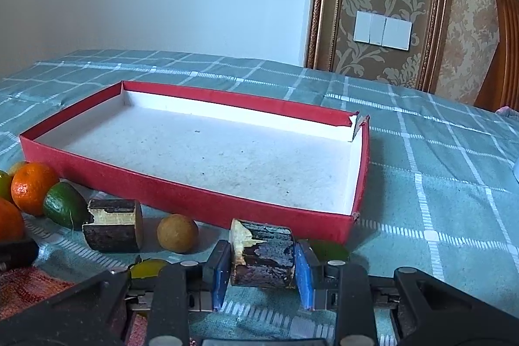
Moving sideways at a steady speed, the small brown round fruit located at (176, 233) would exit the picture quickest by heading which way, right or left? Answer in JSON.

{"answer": "left"}

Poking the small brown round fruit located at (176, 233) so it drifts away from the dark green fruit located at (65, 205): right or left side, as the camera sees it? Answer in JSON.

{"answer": "left"}

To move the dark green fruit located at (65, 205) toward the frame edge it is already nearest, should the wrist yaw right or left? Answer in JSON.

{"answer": "right"}

